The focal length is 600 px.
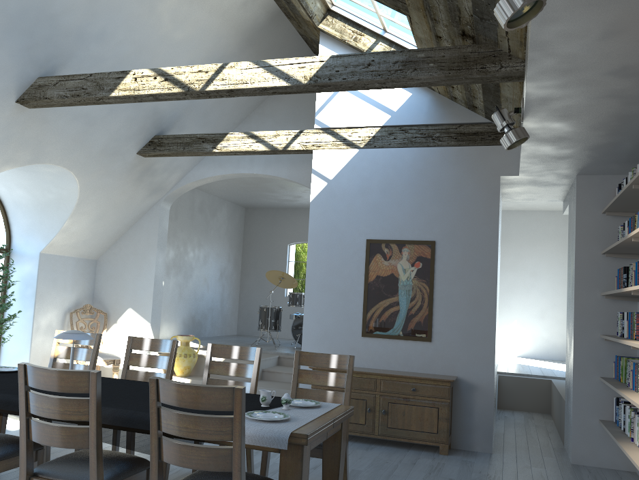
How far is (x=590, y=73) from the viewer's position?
3480 mm

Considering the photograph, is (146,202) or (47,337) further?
(146,202)

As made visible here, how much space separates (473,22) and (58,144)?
15.0 feet

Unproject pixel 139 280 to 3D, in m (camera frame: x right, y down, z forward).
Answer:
(-2.64, 0.59, 8.80)

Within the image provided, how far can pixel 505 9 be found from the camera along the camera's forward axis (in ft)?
8.15

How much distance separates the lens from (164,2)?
5.92 m

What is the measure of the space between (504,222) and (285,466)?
1026 centimetres

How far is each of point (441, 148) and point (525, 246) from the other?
21.4 feet

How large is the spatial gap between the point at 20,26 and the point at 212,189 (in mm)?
6883

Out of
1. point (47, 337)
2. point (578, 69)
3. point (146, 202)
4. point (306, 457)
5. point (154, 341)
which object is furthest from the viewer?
point (146, 202)

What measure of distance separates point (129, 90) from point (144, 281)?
4051mm

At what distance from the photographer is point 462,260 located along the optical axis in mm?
6236

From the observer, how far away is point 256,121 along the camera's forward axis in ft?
28.0

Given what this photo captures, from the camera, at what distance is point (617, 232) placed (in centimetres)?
583

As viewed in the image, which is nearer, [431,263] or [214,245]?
[431,263]

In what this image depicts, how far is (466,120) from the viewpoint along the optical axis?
6.39m

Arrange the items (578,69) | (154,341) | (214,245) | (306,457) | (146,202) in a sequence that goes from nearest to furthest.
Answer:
(306,457) → (578,69) → (154,341) → (146,202) → (214,245)

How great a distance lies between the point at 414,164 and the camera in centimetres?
650

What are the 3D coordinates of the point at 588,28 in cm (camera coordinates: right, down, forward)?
(129, -102, 294)

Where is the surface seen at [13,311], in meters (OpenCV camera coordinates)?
(-4.08, 0.96, 7.98)

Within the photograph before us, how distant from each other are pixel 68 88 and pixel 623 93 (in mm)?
4564

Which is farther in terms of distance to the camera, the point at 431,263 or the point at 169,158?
the point at 169,158

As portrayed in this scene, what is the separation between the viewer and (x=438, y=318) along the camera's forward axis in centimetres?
624
